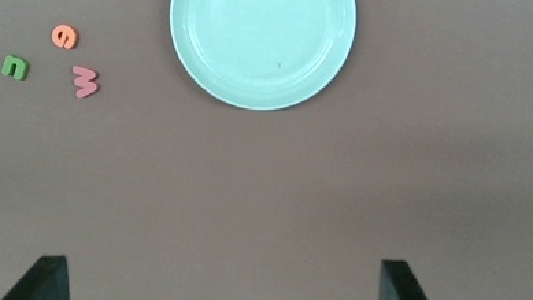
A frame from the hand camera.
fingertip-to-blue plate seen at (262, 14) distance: 44.3 cm
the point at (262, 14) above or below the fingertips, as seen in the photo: above
